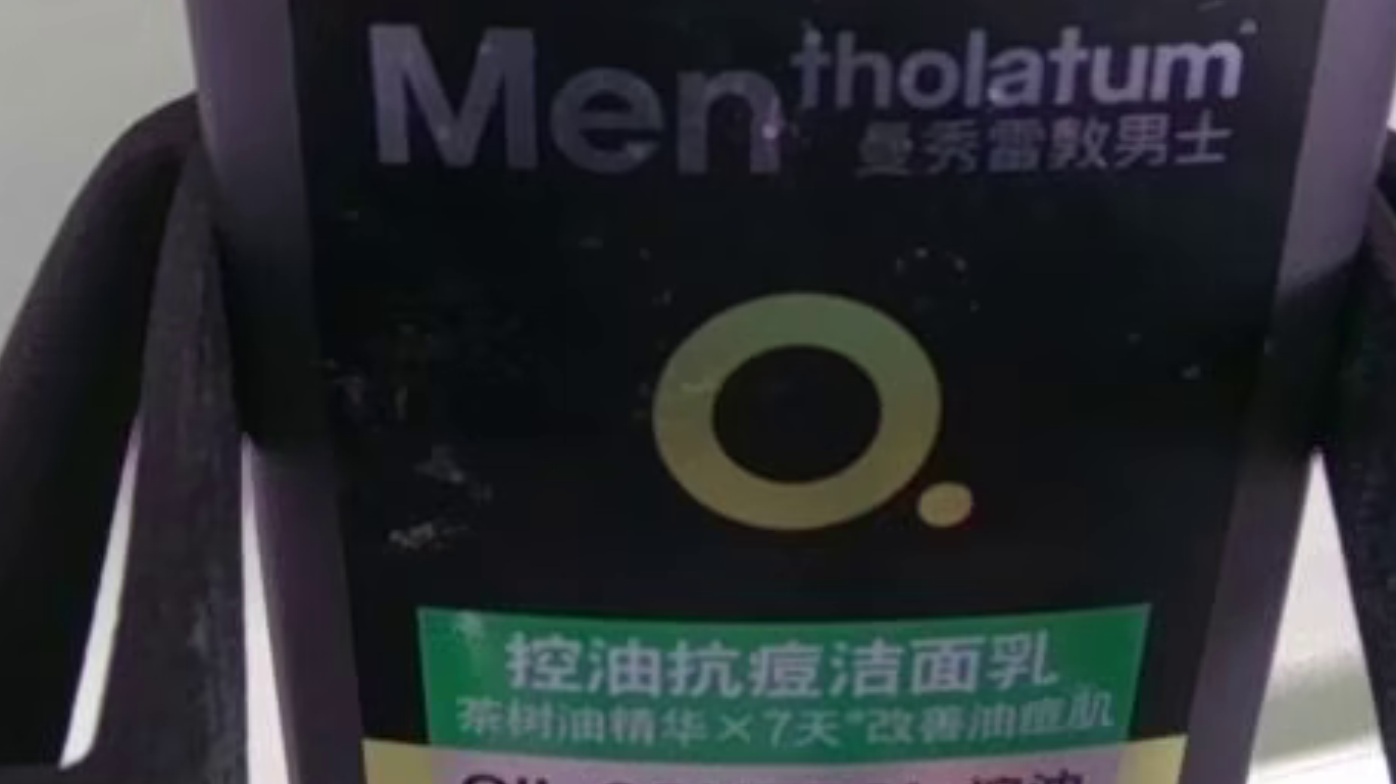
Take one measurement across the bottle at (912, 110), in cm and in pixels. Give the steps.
Actual size ≈ 6.7 cm
Endpoints: (203, 110), (1385, 110)
Apparent size = 1385 - 203 = 1182 px
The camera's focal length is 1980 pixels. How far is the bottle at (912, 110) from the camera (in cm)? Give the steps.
Distance from the camera = focal length × actual size / apparent size = 1980 × 6.7 / 1182 = 11.2 cm
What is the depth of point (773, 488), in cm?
12.1
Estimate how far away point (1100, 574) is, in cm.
12.4
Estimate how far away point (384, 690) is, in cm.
12.9
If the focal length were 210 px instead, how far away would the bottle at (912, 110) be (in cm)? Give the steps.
Distance from the camera = focal length × actual size / apparent size = 210 × 6.7 / 1182 = 1.2 cm
